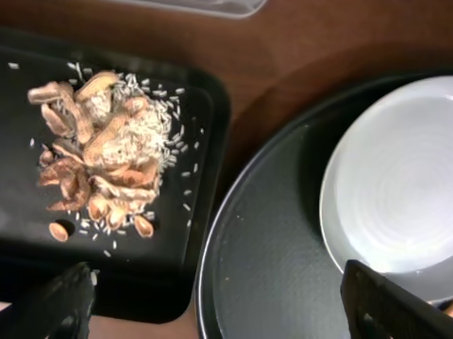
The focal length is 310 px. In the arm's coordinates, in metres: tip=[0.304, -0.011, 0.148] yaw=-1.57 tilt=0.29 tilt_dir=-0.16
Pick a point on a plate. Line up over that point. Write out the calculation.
Plate: at (422, 211)
Where the gripper would land: (210, 186)
Gap right in the image ≈ 0.187 m
Gap up in the image ≈ -0.029 m
Image right, in the arm's axes = (cos(yaw), sin(yaw)) = (cos(-1.57), sin(-1.57)) = (0.001, -1.000)
Image up, in the arm's axes = (-sin(yaw), cos(yaw)) = (1.000, 0.001)
Move = gap right × image right + gap up × image up = 0.187 × (0.001, -1.000) + (-0.029) × (1.000, 0.001) = (-0.029, -0.187) m
Target = tip + move = (0.304, -0.011) + (-0.029, -0.187) = (0.275, -0.198) m
Distance to move = √((-0.029)² + (-0.187)²) = 0.189 m
Lined up before moving (within 0.02 m)? 0.189 ≥ 0.02, so no
